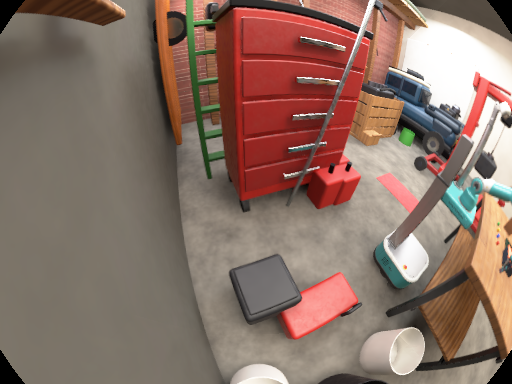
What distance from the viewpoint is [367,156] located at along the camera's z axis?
248.9 centimetres

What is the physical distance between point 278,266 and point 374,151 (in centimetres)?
280.6

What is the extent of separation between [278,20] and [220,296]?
69.14 inches

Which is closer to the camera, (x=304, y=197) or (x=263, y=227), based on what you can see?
(x=263, y=227)

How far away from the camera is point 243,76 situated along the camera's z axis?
2.724 ft

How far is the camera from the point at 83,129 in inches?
11.63

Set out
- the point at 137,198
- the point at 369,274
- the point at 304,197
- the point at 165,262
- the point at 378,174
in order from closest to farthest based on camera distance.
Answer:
the point at 137,198
the point at 165,262
the point at 369,274
the point at 304,197
the point at 378,174

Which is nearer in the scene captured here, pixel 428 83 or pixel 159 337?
pixel 159 337

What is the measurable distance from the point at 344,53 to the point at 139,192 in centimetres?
146.9

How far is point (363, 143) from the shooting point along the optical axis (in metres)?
2.772

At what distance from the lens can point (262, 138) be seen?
3.791ft

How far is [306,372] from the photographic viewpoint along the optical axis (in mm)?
717

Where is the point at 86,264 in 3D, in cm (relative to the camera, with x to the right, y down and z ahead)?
(-34.7, 14.8, 23.2)

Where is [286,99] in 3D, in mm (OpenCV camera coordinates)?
(190, -577, 1019)

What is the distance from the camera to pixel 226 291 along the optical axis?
3.793 feet

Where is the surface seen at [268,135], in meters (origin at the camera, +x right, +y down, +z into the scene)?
(0.084, -0.378, 1.171)

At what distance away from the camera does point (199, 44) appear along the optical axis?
226.1cm

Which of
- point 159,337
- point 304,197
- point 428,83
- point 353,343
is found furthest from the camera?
point 428,83

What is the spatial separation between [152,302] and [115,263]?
22.3 cm

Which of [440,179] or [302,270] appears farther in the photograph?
[302,270]

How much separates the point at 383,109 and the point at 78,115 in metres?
3.832

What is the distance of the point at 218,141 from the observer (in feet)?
8.661

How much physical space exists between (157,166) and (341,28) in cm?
158.2
